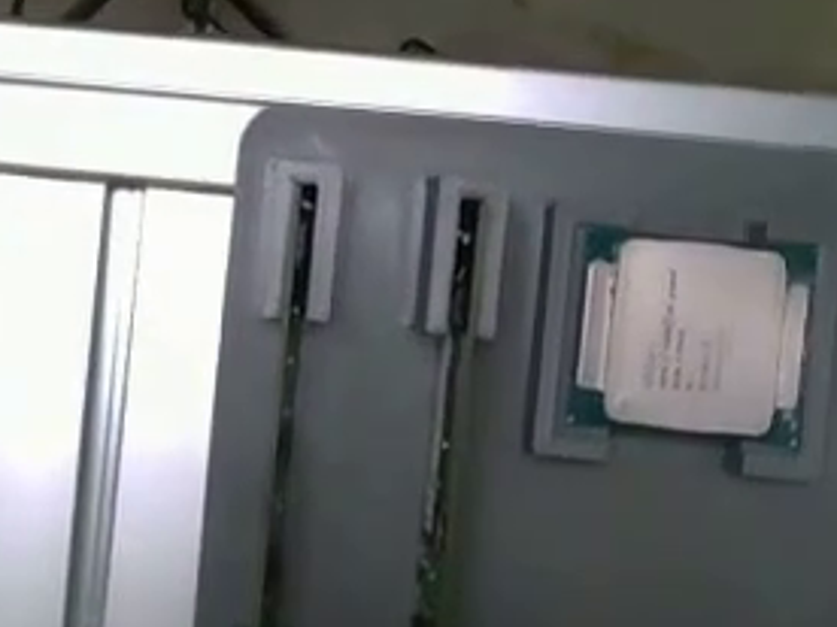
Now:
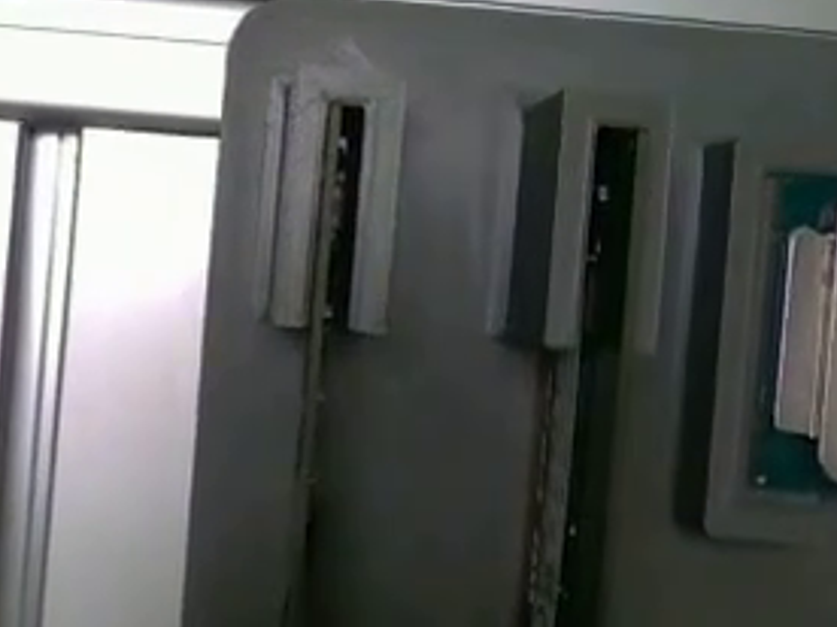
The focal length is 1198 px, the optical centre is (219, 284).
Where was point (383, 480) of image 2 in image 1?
[333, 416]
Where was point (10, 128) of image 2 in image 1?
[98, 188]
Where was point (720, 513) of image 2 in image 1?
[543, 440]
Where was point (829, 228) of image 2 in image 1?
[614, 260]
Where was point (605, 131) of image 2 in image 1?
[464, 200]
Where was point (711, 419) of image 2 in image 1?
[541, 380]
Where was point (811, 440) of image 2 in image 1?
[601, 394]
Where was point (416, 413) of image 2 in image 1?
[354, 374]
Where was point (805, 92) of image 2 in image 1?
[608, 171]
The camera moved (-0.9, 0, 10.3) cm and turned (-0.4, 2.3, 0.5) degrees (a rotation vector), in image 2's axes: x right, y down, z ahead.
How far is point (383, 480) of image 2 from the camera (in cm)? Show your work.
Match in image 1: (333, 416)
Lens distortion: small
Without the rotation = (333, 416) rotated by (0.4, -2.3, -0.5) degrees = (286, 406)
Parallax in x = 286 − 383 = -97 px
Pixels from centre = 286 − 219 = 67 px
Depth = (focal length × move right − pixels from centre × move ahead) / parallax = (1198 × (-0.9) − 67 × 10.3) / (-97) = (-1078.2 − 690.1) / (-97) = -1768.3 / (-97) = 18.2 cm
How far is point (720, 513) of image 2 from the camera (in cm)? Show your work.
Match in image 1: (543, 440)
Lens distortion: small
Without the rotation = (543, 440) rotated by (0.4, -2.3, -0.5) degrees = (493, 427)
Parallax in x = 493 − 720 = -227 px
Pixels from centre = 493 − 219 = 274 px
Depth = (focal length × move right − pixels from centre × move ahead) / parallax = (1198 × (-0.9) − 274 × 10.3) / (-227) = (-1078.2 − 2822.2) / (-227) = -3900.4 / (-227) = 17.2 cm
